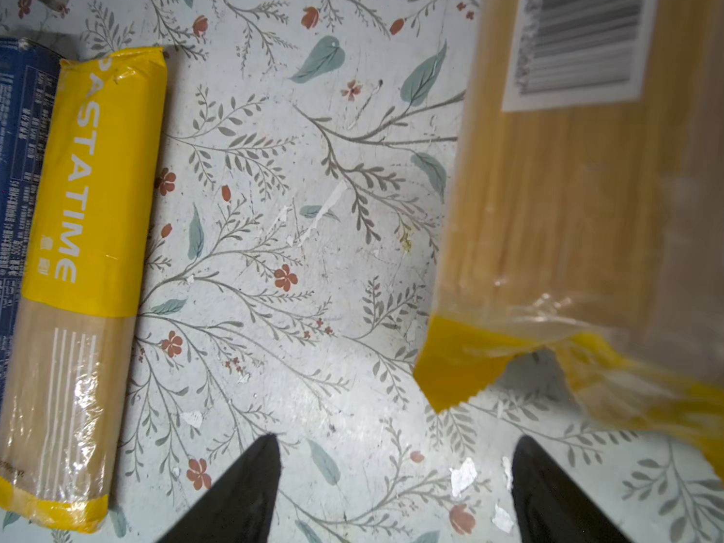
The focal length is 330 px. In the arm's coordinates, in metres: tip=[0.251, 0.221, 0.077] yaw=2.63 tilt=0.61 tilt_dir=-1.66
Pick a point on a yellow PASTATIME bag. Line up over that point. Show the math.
Yellow PASTATIME bag: pixel (49, 474)
Spot straight below the gripper: (430, 390)
Offset right in the picture ≈ -0.224 m
Offset up in the picture ≈ -0.056 m
Picture right, in the arm's axes = (cos(yaw), sin(yaw)) = (cos(2.63), sin(2.63)) = (-0.872, 0.490)
Picture up, in the arm's axes = (-sin(yaw), cos(yaw)) = (-0.490, -0.872)
Move = offset right · picture right + offset up · picture up = -0.224 · (-0.872, 0.490) + (-0.056) · (-0.490, -0.872) = (0.223, -0.061) m
New position = tip + move = (0.251, 0.221) + (0.223, -0.061) = (0.474, 0.160) m
Length of the move = √(0.223² + (-0.061)²) = 0.231 m
Lined up before the move (within 0.02 m)? 0.231 ≥ 0.02, so no
